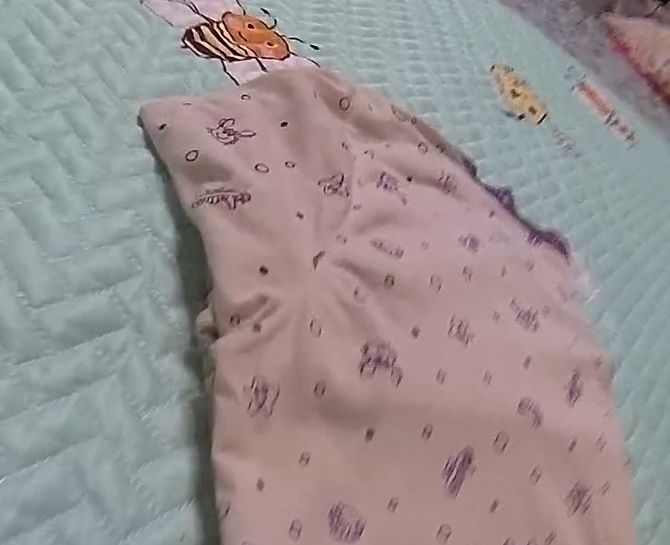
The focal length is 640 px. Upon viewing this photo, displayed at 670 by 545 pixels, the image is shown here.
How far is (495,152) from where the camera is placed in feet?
1.674

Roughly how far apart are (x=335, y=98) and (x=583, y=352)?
0.186 m

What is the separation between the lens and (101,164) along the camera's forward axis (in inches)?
10.28

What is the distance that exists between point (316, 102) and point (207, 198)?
0.097 m

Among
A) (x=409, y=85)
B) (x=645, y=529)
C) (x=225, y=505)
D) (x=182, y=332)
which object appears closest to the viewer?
(x=225, y=505)

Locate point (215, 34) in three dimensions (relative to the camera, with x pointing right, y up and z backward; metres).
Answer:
(-0.070, 0.153, -0.387)

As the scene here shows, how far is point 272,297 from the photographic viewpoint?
22.2 centimetres

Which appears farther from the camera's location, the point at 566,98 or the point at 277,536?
the point at 566,98

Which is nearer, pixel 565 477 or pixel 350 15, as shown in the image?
pixel 565 477

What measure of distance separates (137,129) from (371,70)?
24.0cm

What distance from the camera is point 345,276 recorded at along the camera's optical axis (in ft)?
0.821

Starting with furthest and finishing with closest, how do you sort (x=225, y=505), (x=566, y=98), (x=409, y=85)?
(x=566, y=98), (x=409, y=85), (x=225, y=505)

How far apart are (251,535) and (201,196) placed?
137mm

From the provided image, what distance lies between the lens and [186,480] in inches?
7.55

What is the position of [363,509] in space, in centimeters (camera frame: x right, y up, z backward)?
(1.0, -7.8, -20.5)

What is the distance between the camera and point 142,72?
1.047ft

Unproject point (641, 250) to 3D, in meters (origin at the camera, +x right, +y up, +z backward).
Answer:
(0.303, 0.034, -0.591)

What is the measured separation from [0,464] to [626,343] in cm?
41.1

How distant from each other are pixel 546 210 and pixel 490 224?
0.149 m

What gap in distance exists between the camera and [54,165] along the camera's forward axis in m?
0.247

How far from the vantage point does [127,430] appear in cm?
19.1

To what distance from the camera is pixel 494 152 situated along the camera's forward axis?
508mm

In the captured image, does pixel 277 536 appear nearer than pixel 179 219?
Yes
